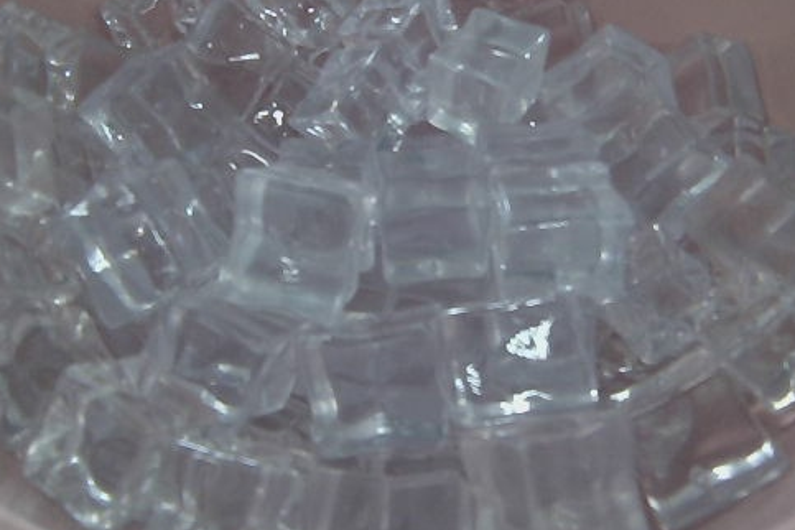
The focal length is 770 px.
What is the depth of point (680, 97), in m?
0.188
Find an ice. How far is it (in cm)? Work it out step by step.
Location: (481, 76)
Edge pixels: (429, 58), (535, 95)
Span in the image = sqrt((535 - 429)^2 + (95 - 58)^2) = 112 px
True span ≈ 2.8 cm
Distance = focal length * true span / span in the image = 770 * 2.8 / 112 = 19.2 cm
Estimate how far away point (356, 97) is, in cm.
18.6
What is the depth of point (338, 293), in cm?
15.3
